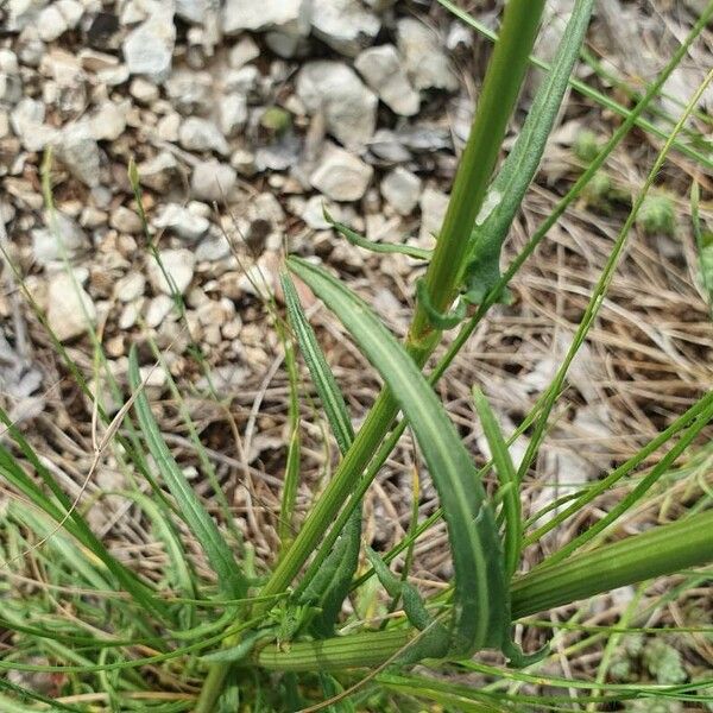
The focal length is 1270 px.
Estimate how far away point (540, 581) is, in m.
0.23
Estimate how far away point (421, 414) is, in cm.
21.2
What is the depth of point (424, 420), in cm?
21.2
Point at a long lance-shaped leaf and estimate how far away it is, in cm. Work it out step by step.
Location: (442, 468)
Edge pixels: (303, 262), (499, 647)
Size in the image = √((499 - 303)² + (647 - 262)²) = 432 px
True size ≈ 7.5 cm
Distance = focal length × true size / size in the image = 1270 × 7.5 / 432 = 22.0 cm
